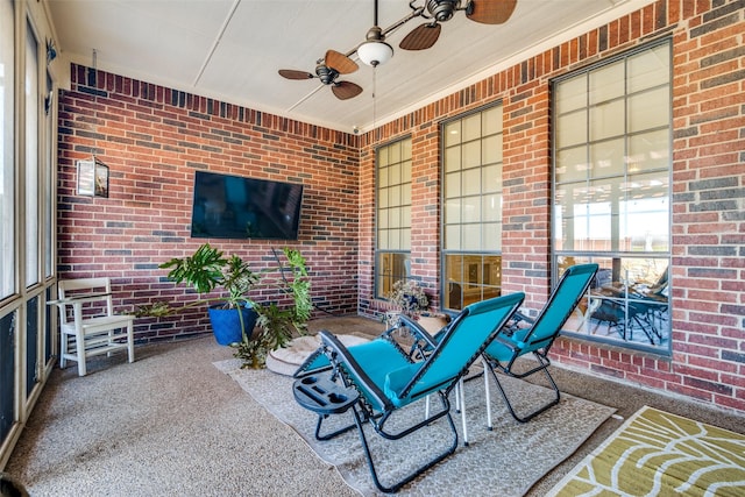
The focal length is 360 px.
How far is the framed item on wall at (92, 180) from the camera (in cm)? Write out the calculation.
Edge pixels: (93, 158), (92, 197)
Physical size ≈ 36.7 cm
Apparent size = √((93 - 92)² + (197 - 158)²) = 39 px
Distance = focal length × physical size / apparent size = 360 × 36.7 / 39 = 338.8 cm
